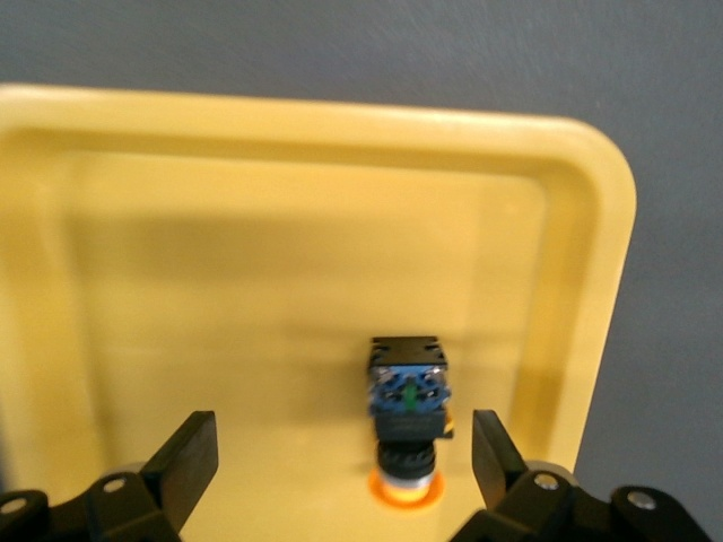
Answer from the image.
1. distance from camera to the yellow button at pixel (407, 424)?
about 19.3 centimeters
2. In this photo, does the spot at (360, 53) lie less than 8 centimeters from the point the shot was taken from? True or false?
false
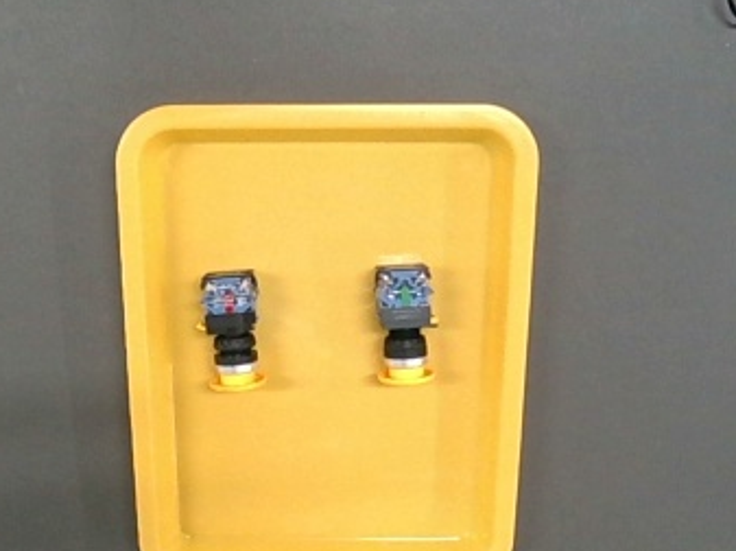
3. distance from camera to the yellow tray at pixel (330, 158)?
about 56.3 centimeters
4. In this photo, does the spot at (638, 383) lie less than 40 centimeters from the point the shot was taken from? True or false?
false
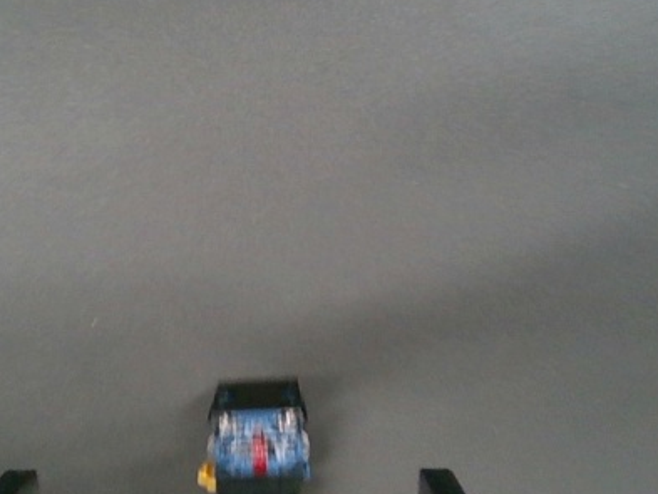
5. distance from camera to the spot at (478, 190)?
about 24.3 centimeters
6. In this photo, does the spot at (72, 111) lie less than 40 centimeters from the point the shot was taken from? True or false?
true
